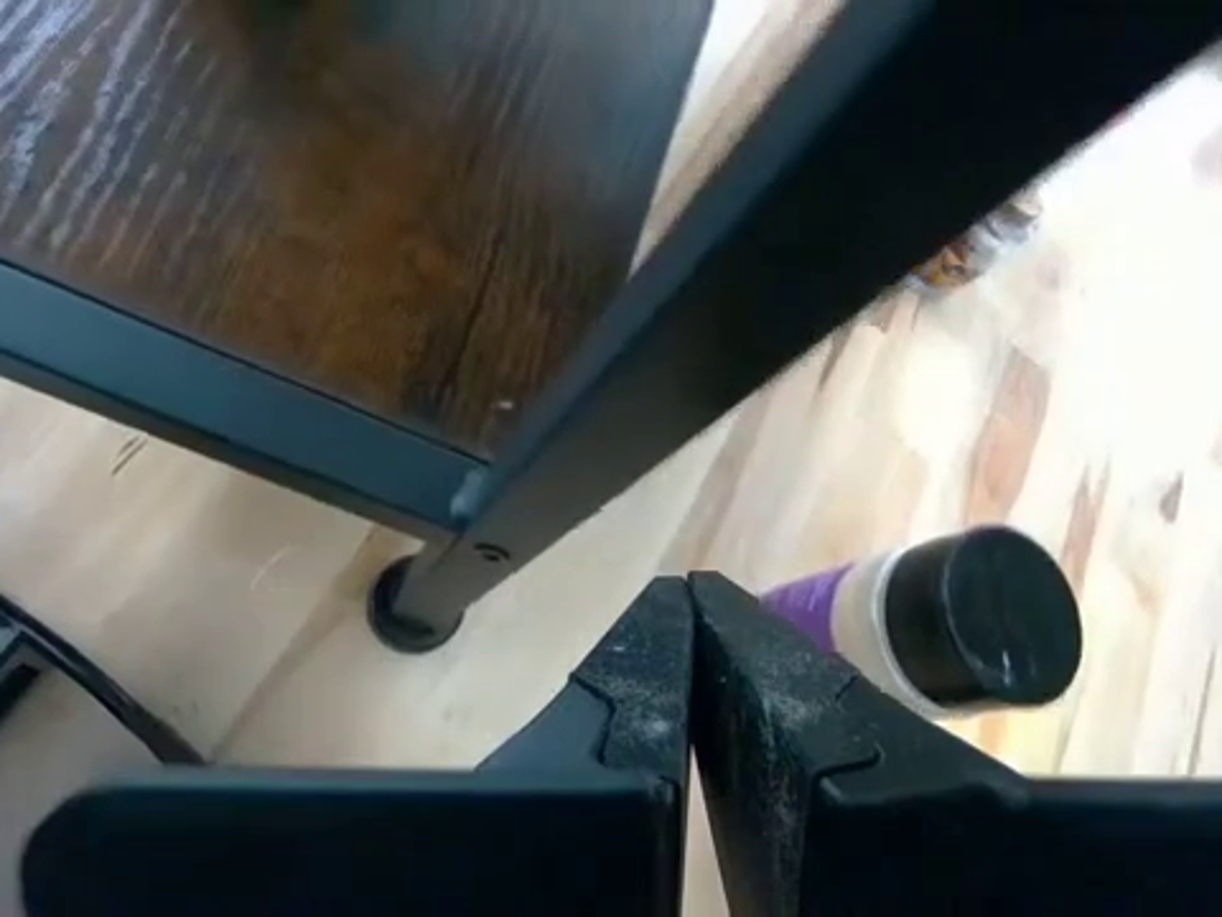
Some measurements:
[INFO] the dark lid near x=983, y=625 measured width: 4.7 cm
